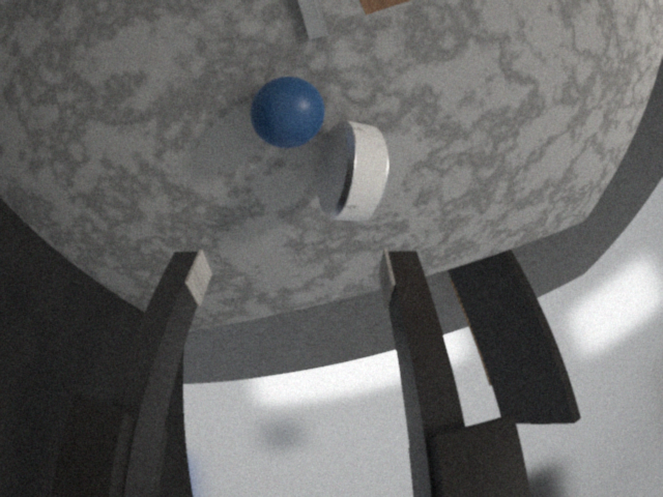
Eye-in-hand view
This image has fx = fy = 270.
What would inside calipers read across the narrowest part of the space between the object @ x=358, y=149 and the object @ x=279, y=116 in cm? 1.5
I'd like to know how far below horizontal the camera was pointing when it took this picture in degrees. 36
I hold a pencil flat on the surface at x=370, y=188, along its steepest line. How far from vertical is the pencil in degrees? 70
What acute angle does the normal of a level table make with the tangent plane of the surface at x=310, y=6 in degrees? 90
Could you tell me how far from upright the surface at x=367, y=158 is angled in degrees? 41
